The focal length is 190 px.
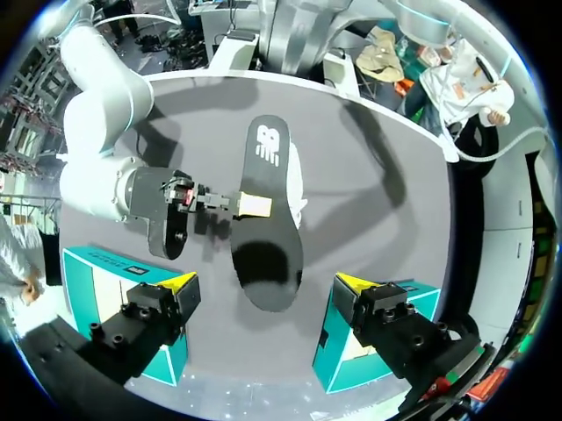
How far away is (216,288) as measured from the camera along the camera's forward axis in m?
0.428

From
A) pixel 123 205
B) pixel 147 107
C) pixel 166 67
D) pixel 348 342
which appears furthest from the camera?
pixel 166 67

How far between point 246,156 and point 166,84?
550mm

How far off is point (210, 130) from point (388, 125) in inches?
24.49

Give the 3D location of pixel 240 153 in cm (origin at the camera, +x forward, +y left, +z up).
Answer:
(46.7, 9.1, 15.0)

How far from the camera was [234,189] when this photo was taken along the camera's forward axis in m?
0.457

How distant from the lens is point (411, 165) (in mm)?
552

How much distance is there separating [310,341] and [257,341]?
0.157m

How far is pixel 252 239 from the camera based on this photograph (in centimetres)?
22.2

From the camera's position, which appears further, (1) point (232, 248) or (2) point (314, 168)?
(2) point (314, 168)

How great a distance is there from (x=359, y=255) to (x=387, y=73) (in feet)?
5.926

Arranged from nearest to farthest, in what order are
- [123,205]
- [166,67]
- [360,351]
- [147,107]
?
[123,205], [147,107], [360,351], [166,67]

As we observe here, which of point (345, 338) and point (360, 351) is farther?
point (360, 351)

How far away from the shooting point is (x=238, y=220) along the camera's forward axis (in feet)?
0.727

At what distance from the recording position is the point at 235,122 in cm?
47.3

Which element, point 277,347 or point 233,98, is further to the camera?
point 233,98

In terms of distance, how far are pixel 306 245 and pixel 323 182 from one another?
6.85 inches

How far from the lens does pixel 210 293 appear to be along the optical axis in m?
0.424

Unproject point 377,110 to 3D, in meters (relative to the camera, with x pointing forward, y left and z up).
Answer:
(0.554, -0.388, 0.377)

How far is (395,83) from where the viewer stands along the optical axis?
1.451 m

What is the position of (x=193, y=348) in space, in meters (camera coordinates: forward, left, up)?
(0.395, 0.239, -0.409)

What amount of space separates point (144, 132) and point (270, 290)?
56.3 cm

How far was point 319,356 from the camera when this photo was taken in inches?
16.45
